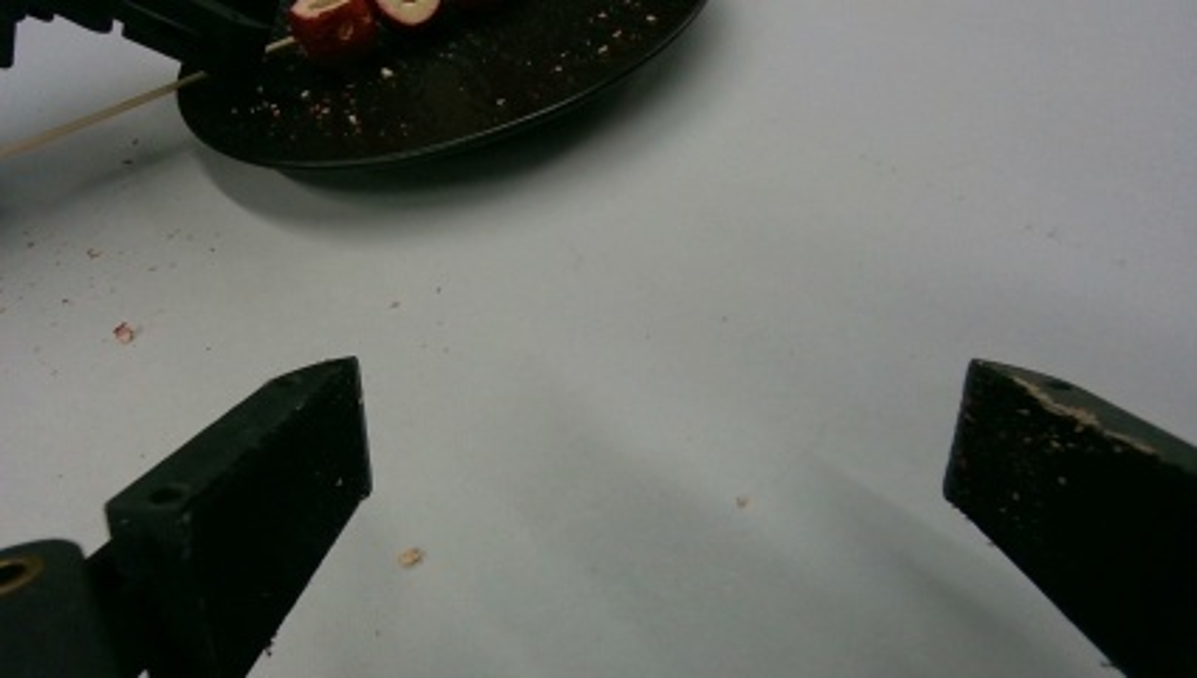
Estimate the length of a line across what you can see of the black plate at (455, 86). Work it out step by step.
True size: about 15.9 cm
Edge pixels: (201, 139), (680, 29)
Apparent size = sqrt((680 - 201)^2 + (139 - 29)^2) = 491 px
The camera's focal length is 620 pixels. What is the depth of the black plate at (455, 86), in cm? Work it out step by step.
Distance from the camera = focal length * true size / apparent size = 620 * 15.9 / 491 = 20.1 cm
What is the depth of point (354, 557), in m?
0.129
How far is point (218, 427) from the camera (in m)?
0.070
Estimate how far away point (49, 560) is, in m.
0.055
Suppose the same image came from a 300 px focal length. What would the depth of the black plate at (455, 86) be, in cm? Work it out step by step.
Distance from the camera = focal length * true size / apparent size = 300 * 15.9 / 491 = 9.7 cm
